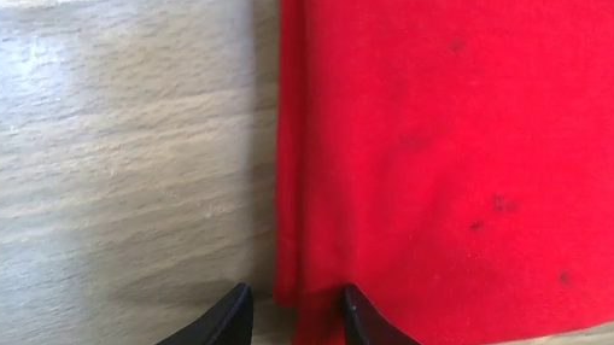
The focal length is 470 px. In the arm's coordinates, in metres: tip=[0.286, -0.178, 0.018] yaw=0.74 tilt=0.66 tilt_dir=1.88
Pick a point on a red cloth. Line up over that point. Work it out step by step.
Red cloth: pixel (486, 167)
Spot straight below the gripper: (295, 288)
Gap right in the picture ~ 0.065 m
Gap up in the picture ~ 0.036 m
Picture right, in the arm's axes = (cos(yaw), sin(yaw)) = (cos(0.74), sin(0.74)) = (0.738, 0.674)
Picture up, in the arm's axes = (-sin(yaw), cos(yaw)) = (-0.674, 0.738)
Move = gap right * picture right + gap up * picture up = 0.065 * (0.738, 0.674) + 0.036 * (-0.674, 0.738) = (0.024, 0.070) m
Goal = tip + move = (0.286, -0.178) + (0.024, 0.070) = (0.310, -0.108) m
Length of the move = sqrt(0.024**2 + 0.070**2) = 0.074 m
Lined up before the move (within 0.02 m)? 0.074 >= 0.02, so no
